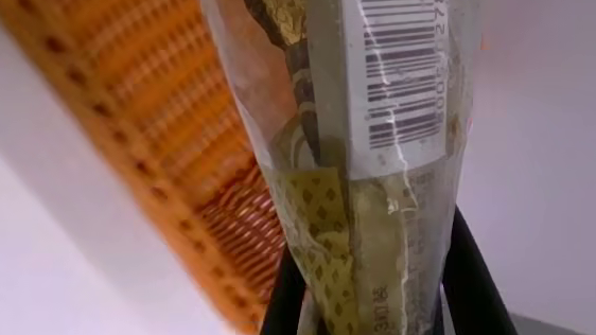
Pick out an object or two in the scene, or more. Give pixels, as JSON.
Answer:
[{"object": "bar", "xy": [356, 59]}]

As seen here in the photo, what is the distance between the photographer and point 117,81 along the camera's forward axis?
31.6cm

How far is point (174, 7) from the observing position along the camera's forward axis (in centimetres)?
33.3

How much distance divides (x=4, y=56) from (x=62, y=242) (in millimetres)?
86

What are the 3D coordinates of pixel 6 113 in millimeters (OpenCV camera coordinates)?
(-124, -22, 297)

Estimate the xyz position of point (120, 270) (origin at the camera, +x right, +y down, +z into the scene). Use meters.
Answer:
(-0.089, 0.052, 0.343)

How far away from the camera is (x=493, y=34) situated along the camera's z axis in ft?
1.220

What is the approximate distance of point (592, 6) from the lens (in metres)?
0.333

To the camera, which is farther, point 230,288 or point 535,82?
point 535,82

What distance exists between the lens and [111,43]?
0.312 m

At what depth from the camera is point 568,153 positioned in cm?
39.7

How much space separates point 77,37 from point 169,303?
14.6 centimetres

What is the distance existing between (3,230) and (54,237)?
0.078 ft

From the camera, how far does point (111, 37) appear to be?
312mm

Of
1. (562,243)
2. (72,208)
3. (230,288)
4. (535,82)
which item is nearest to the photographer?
(230,288)

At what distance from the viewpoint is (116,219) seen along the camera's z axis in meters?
0.339

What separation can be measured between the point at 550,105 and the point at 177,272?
22.4cm

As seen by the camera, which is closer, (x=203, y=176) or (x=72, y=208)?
(x=72, y=208)
